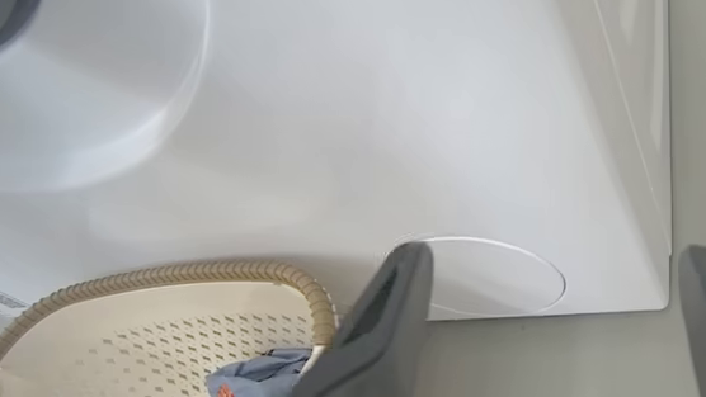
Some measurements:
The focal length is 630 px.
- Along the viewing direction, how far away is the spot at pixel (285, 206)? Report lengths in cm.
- Approximately 34.3cm.
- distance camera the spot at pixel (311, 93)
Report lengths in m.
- Approximately 0.259m.
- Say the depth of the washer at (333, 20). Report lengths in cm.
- Approximately 22.1cm.
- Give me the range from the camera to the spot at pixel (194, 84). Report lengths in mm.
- Approximately 275mm.
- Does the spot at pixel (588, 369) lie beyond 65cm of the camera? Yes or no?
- No.
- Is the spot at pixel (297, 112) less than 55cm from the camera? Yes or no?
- Yes.
